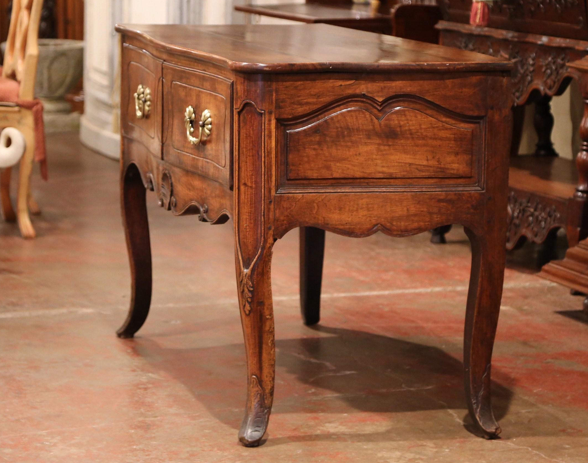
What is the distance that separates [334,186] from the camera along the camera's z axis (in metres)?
2.53

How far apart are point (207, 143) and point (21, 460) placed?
79cm

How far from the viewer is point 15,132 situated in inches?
175

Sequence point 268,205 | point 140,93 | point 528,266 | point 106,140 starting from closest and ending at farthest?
point 268,205 → point 140,93 → point 528,266 → point 106,140

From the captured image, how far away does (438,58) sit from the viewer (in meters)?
2.61

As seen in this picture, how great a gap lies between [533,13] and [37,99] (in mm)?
1952

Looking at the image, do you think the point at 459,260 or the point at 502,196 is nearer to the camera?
the point at 502,196

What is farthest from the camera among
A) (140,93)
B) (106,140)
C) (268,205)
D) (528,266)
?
(106,140)

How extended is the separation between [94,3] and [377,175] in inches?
176

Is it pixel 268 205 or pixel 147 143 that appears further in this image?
pixel 147 143

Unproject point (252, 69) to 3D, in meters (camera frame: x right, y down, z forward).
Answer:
(-0.09, -0.33, 2.43)

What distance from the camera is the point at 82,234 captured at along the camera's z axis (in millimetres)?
4734

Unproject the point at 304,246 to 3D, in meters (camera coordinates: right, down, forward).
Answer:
(0.03, 0.05, 3.53)

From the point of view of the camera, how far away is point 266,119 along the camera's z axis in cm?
247

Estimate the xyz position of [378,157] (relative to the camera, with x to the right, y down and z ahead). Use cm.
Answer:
(18, -16, 254)

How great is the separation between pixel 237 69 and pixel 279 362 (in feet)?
3.47

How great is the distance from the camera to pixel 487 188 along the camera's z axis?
2596 mm

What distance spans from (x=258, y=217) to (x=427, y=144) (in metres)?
0.40

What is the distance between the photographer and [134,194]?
3352mm

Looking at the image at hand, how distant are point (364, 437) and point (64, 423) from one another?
694 mm

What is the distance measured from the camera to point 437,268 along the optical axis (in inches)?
169

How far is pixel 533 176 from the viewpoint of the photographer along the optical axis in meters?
4.48

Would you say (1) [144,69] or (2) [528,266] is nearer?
(1) [144,69]
